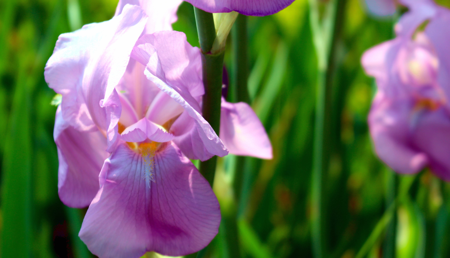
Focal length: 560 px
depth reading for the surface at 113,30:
251 millimetres
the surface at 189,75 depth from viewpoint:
258 millimetres
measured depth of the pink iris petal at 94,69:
256 millimetres
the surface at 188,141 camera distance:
267 millimetres
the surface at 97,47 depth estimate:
256 millimetres
